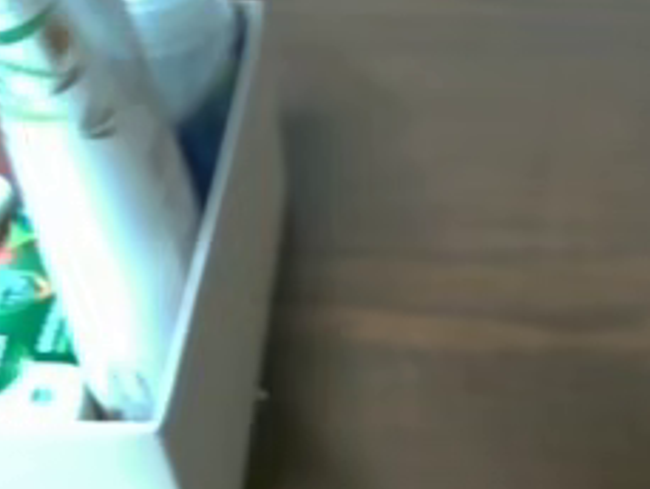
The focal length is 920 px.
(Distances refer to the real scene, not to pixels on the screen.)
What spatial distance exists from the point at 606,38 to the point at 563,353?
204 mm

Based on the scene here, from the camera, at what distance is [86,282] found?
23.0 centimetres

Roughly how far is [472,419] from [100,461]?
13.9 cm

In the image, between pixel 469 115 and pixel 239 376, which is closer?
pixel 239 376

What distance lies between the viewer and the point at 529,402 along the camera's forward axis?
0.309 metres

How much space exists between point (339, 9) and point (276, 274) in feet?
0.660

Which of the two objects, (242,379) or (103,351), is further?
(242,379)

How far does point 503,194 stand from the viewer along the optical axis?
0.383 metres

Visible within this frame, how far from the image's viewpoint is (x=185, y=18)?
0.907 feet

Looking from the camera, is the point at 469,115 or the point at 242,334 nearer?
the point at 242,334

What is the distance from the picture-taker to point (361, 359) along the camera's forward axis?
0.327 m

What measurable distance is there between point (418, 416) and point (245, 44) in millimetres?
138

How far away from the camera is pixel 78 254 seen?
0.223 meters

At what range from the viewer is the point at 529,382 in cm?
31.5

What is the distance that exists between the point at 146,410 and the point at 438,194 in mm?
173

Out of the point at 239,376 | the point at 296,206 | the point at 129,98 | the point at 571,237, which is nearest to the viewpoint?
the point at 129,98

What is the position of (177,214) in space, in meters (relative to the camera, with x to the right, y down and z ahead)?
(-0.039, -0.008, 0.236)

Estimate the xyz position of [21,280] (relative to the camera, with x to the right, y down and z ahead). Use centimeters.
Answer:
(-10.7, 1.2, 31.7)

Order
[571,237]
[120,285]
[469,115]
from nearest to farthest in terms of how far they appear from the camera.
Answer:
[120,285]
[571,237]
[469,115]

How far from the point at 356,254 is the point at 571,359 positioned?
0.090 meters

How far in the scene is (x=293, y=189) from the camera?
39.7 centimetres

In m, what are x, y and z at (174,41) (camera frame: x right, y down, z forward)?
(-0.046, -0.062, 0.275)

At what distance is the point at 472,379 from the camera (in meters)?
0.317
